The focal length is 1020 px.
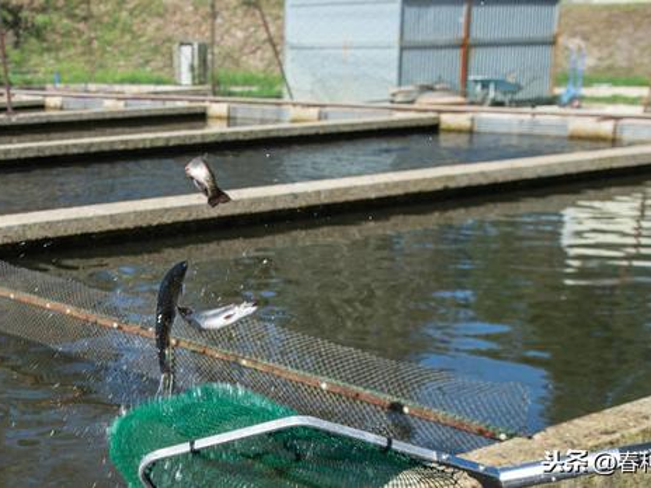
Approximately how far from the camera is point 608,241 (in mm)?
11285

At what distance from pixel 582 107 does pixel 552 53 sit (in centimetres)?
281

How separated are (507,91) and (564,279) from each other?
23429mm

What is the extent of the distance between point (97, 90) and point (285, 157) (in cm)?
2390

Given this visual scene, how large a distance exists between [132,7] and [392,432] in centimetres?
5684

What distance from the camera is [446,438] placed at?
213 inches

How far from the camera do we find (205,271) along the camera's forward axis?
9.89 meters

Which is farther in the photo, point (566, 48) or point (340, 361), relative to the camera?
point (566, 48)

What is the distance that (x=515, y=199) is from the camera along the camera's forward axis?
14.2 m

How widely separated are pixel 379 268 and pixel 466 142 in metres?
13.4

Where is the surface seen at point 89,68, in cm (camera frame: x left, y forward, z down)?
(1258, 5490, -938)

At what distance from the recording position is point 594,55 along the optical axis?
58.9m

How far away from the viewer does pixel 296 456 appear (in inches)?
164

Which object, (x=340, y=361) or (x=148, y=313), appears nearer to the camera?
(x=340, y=361)

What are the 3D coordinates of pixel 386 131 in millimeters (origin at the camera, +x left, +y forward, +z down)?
(-1422, 23744, -2631)

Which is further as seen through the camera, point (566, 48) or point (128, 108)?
point (566, 48)

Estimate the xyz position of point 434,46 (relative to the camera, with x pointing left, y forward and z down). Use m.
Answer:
(-3.48, 32.58, -6.31)

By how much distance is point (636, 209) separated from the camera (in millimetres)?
13506

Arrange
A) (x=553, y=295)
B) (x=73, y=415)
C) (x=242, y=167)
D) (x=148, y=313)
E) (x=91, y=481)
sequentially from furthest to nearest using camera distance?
(x=242, y=167)
(x=553, y=295)
(x=148, y=313)
(x=73, y=415)
(x=91, y=481)

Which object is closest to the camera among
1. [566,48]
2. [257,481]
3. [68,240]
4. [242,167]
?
[257,481]

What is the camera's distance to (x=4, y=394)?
6.50 metres

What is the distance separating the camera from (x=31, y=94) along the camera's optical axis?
32631 mm

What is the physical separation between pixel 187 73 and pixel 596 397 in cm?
3998
